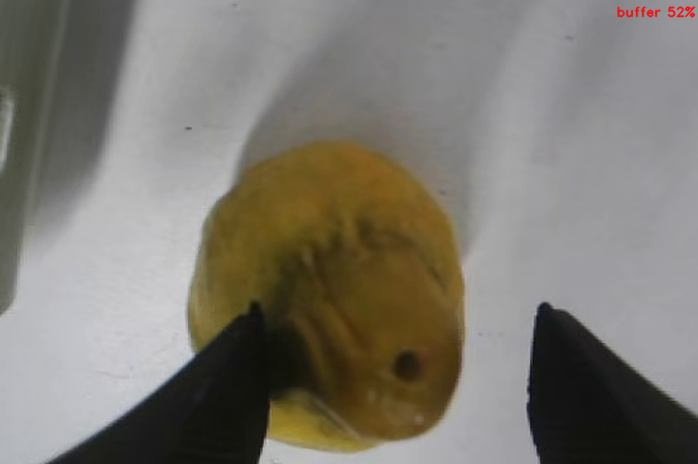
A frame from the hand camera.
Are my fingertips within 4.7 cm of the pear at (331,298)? Yep
